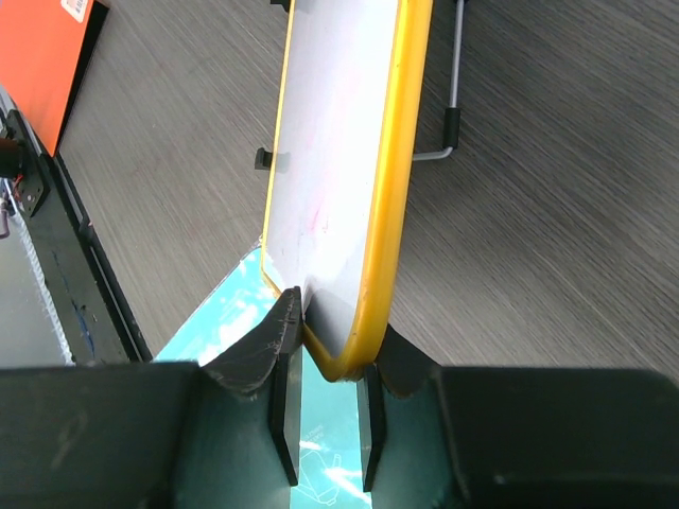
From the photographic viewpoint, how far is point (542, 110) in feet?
0.855

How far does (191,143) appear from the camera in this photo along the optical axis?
1.466ft

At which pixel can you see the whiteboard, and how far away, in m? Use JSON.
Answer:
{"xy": [330, 159], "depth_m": 0.124}

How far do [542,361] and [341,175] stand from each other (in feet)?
0.698

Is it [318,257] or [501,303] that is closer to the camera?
[318,257]

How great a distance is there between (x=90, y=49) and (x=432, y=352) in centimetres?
60.6

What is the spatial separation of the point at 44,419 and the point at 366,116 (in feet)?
0.274

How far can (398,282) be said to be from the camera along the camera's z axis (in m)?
0.311

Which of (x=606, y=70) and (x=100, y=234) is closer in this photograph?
(x=606, y=70)

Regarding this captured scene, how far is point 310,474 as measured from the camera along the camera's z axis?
34.8 centimetres

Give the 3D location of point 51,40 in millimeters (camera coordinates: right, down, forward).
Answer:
(-423, -312, 601)

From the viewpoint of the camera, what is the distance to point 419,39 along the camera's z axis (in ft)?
0.281

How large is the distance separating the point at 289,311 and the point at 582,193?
0.211 metres

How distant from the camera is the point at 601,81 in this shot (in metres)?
0.244

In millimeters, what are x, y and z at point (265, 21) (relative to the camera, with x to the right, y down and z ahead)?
(-72, -221, 392)

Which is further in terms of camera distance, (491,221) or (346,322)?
(491,221)

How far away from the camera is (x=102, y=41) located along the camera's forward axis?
1.819 feet

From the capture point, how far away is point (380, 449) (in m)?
0.084
